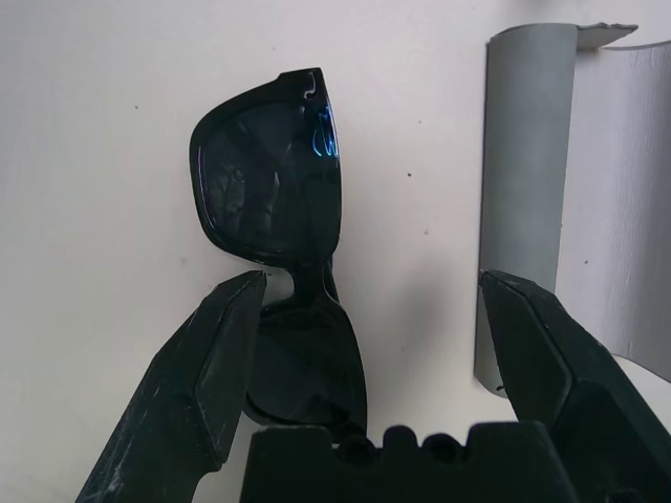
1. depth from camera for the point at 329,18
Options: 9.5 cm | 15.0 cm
15.0 cm
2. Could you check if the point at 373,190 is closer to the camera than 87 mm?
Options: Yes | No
No
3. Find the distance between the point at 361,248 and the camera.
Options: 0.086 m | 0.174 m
0.174 m
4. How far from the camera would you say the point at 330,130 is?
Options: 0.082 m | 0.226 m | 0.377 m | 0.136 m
0.136 m
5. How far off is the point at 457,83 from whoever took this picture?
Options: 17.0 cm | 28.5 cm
17.0 cm
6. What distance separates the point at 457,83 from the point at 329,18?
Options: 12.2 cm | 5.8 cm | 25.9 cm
5.8 cm
